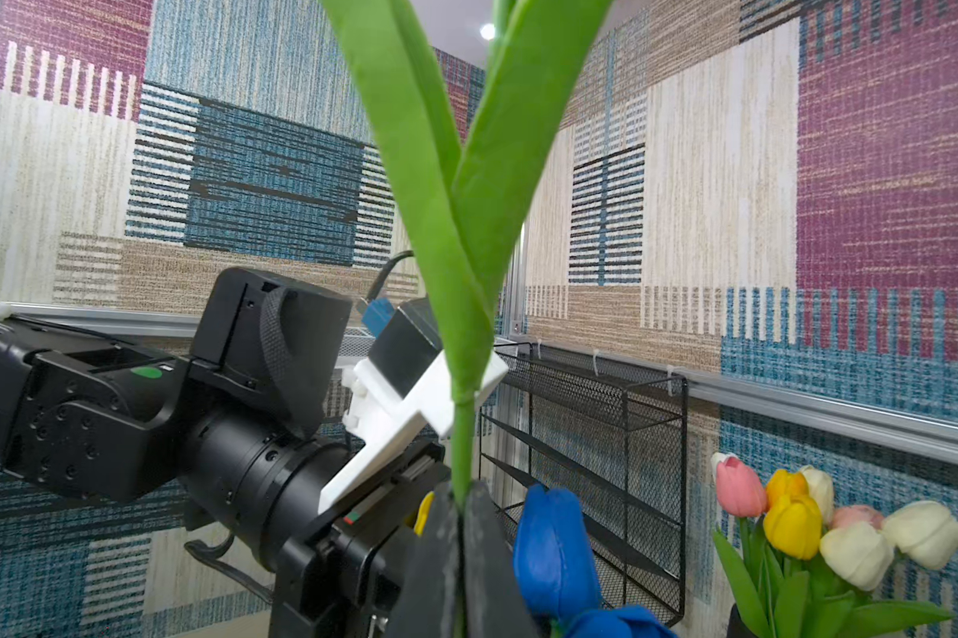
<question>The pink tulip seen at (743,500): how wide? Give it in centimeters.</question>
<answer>3.8</answer>
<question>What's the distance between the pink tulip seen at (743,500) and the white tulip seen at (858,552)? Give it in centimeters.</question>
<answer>7.0</answer>
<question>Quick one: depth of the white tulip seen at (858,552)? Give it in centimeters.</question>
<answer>28.7</answer>
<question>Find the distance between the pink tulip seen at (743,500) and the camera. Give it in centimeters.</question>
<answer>34.3</answer>
